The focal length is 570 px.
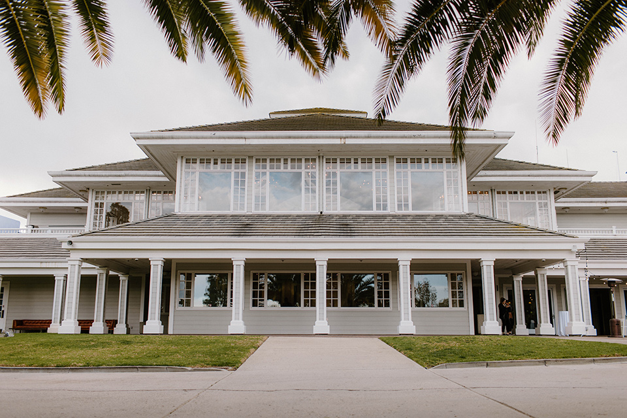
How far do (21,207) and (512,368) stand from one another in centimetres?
2537

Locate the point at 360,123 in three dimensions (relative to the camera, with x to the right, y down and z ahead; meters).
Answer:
(1.93, -3.49, 23.03)

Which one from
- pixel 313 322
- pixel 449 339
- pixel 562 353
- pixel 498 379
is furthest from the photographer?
pixel 313 322

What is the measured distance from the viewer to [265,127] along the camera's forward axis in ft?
72.4

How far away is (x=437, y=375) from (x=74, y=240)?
44.7ft

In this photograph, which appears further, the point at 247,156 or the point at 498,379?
the point at 247,156

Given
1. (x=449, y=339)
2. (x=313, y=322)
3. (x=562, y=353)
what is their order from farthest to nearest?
(x=313, y=322) → (x=449, y=339) → (x=562, y=353)

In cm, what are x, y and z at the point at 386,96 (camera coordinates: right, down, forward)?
(100, -152, 768)

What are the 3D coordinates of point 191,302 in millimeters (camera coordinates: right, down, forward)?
(-4438, 3415, 20625)

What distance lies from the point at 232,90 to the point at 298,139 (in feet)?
39.9

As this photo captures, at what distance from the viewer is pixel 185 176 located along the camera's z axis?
848 inches

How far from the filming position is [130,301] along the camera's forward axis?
25.1m

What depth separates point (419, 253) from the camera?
61.1 feet

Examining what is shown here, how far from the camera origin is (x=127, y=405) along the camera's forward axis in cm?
680

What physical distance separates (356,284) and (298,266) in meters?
2.20

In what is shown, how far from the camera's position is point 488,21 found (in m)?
6.81

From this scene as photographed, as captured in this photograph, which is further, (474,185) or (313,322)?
(474,185)

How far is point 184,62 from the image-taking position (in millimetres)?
8820

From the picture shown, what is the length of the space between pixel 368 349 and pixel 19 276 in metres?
19.2

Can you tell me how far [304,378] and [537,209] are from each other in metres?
18.6

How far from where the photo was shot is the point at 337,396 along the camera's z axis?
742cm

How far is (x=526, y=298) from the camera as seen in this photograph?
25797 mm

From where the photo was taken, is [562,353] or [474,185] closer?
[562,353]
